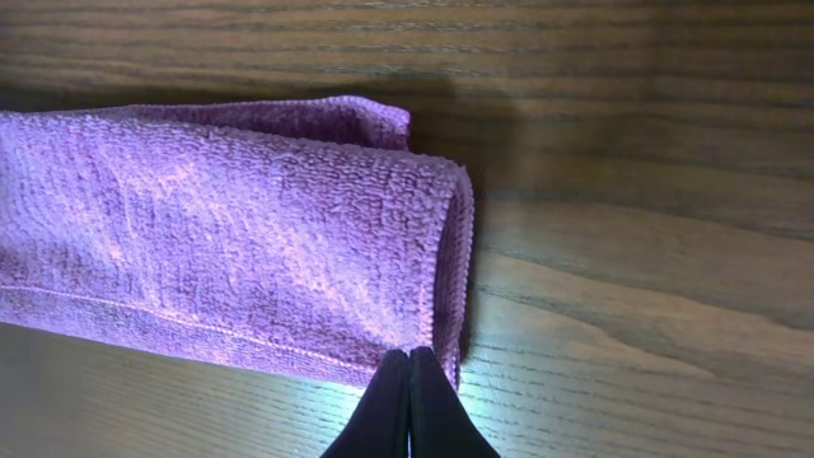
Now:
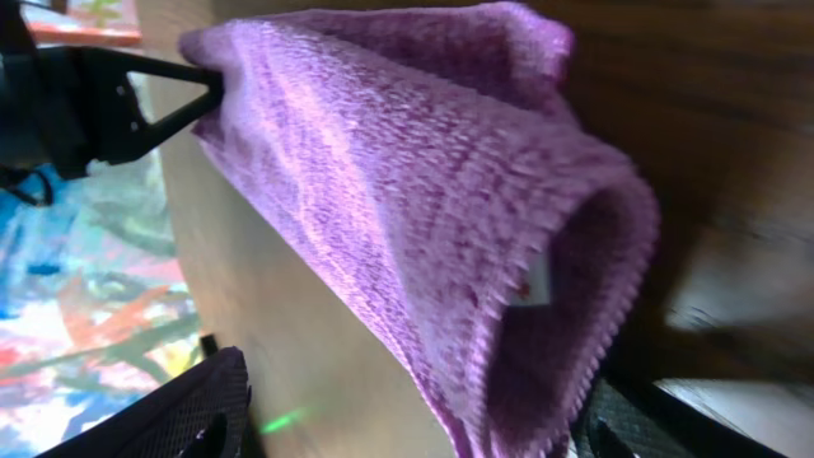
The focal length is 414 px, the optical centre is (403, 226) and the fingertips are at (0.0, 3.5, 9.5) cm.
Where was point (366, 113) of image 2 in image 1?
[294, 169]
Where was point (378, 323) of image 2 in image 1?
[286, 350]
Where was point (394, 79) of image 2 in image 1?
[301, 145]
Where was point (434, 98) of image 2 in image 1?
[344, 151]
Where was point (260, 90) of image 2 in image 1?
[77, 182]
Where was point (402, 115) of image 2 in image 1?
[329, 163]
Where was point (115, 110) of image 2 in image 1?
out of view
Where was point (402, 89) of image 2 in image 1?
[315, 150]
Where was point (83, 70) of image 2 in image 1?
out of view
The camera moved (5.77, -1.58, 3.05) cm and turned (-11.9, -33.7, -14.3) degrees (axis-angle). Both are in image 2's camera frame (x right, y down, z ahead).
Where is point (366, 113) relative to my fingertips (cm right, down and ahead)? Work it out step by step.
Match in image 1: (294, 169)
Lens distortion: small
With the camera's turn undone = (294, 169) rotated by (11.9, 33.7, 14.3) degrees = (576, 77)
Parallax in x = 576 - 366 = 210 px
Pixels from centre = 576 - 403 = 173 px
Depth = (focal length * move right - pixels from centre * move ahead) / parallax = (414 * 5.77 - 173 * 3.05) / 210 = (2388.78 - 527.65) / 210 = 1861.13 / 210 = 8.9 cm
Right of the camera = (x - centre x) * depth / focal length = (366 - 403) * 8.9 / 414 = -0.8 cm
Down from the camera = (y - centre y) * depth / focal length = (113 - 226) * 8.9 / 414 = -2.4 cm
Offset = (right, down, depth) - fingertips = (-0.8, -2.4, 8.9) - (0.0, 3.5, 9.5) = (-0.8, -5.9, -0.6) cm
If I closed now, would that point be between the fingertips? no
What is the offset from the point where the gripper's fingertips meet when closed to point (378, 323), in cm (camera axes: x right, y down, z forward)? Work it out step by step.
Match in image 1: (286, 350)
Lens distortion: small
With the camera's turn undone = (286, 350) rotated by (11.9, 33.7, 14.3) degrees = (519, 258)
Parallax in x = 519 - 378 = 141 px
Pixels from centre = 519 - 403 = 116 px
Depth = (focal length * move right - pixels from centre * move ahead) / parallax = (414 * 5.77 - 116 * 3.05) / 141 = (2388.78 - 353.8) / 141 = 2034.98 / 141 = 14.4 cm
Right of the camera = (x - centre x) * depth / focal length = (378 - 403) * 14.4 / 414 = -0.9 cm
Down from the camera = (y - centre y) * depth / focal length = (323 - 226) * 14.4 / 414 = 3.4 cm
Offset = (right, down, depth) - fingertips = (-0.9, 3.4, 14.4) - (0.0, 3.5, 9.5) = (-0.9, -0.1, 4.9) cm
If I closed now, would that point be between the fingertips? no
